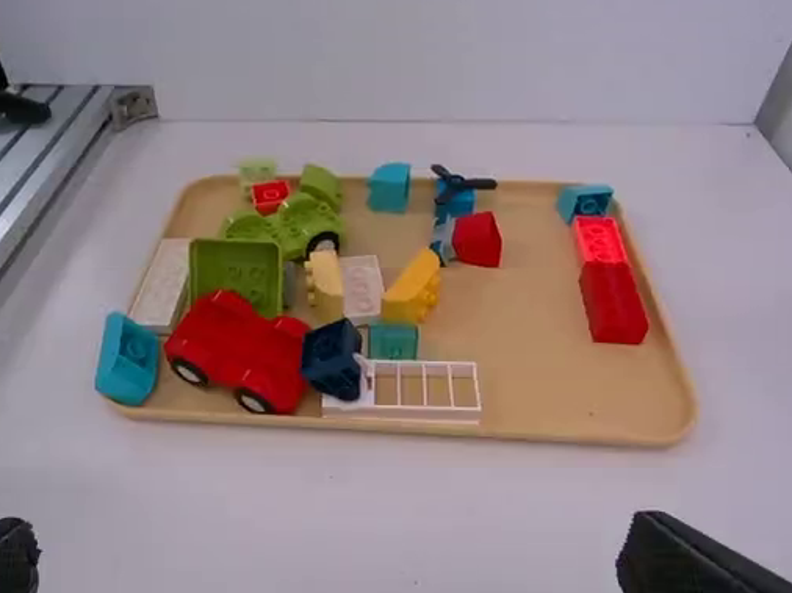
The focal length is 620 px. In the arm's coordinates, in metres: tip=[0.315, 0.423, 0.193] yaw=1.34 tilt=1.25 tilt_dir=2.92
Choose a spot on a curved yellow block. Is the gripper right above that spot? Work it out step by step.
Curved yellow block: at (410, 287)
Spot straight below the gripper: below the picture
Offset right in the picture ≈ 0.049 m
Offset up in the picture ≈ 0.278 m
Picture right, in the arm's axes = (cos(yaw), sin(yaw)) = (cos(1.34), sin(1.34)) = (0.229, 0.973)
Picture up, in the arm's axes = (-sin(yaw), cos(yaw)) = (-0.973, 0.229)
Move = offset right · picture right + offset up · picture up = 0.049 · (0.229, 0.973) + 0.278 · (-0.973, 0.229) = (-0.259, 0.111) m
Target = tip + move = (0.315, 0.423) + (-0.259, 0.111) = (0.056, 0.534) m
Distance to move = √((-0.259)² + 0.111²) = 0.282 m
Lined up (within 0.02 m)? 0.282 ≥ 0.02, so no
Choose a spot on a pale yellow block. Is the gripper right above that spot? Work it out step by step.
Pale yellow block: at (324, 283)
Spot straight below the gripper: below the picture
Offset right in the picture ≈ -0.010 m
Offset up in the picture ≈ 0.282 m
Picture right, in the arm's axes = (cos(yaw), sin(yaw)) = (cos(1.34), sin(1.34)) = (0.229, 0.973)
Picture up, in the arm's axes = (-sin(yaw), cos(yaw)) = (-0.973, 0.229)
Move = offset right · picture right + offset up · picture up = -0.010 · (0.229, 0.973) + 0.282 · (-0.973, 0.229) = (-0.277, 0.055) m
Target = tip + move = (0.315, 0.423) + (-0.277, 0.055) = (0.038, 0.478) m
Distance to move = √((-0.277)² + 0.055²) = 0.282 m
Lined up (within 0.02 m)? 0.282 ≥ 0.02, so no
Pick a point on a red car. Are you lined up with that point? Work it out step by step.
Red car: at (237, 352)
Spot straight below the gripper: below the picture
Offset right in the picture ≈ -0.063 m
Offset up in the picture ≈ 0.217 m
Picture right, in the arm's axes = (cos(yaw), sin(yaw)) = (cos(1.34), sin(1.34)) = (0.229, 0.973)
Picture up, in the arm's axes = (-sin(yaw), cos(yaw)) = (-0.973, 0.229)
Move = offset right · picture right + offset up · picture up = -0.063 · (0.229, 0.973) + 0.217 · (-0.973, 0.229) = (-0.226, -0.012) m
Target = tip + move = (0.315, 0.423) + (-0.226, -0.012) = (0.089, 0.411) m
Distance to move = √((-0.226)² + (-0.012)²) = 0.226 m
Lined up (within 0.02 m)? 0.226 ≥ 0.02, so no
